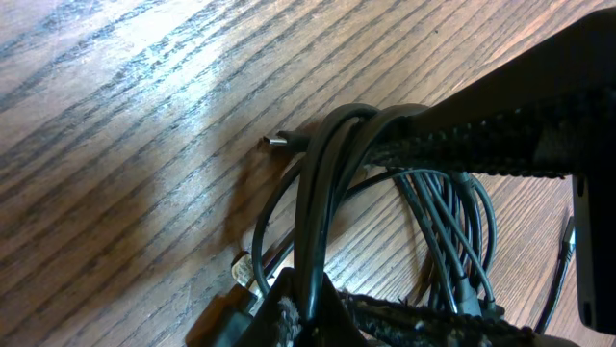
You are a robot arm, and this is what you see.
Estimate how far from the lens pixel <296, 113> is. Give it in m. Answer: 0.122 m
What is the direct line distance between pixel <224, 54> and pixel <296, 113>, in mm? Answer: 33 mm
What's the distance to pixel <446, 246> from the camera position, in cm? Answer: 16.0 cm
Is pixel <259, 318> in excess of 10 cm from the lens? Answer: nope
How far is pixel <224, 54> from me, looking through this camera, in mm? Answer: 106 mm
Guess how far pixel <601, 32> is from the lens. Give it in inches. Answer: 2.6 in
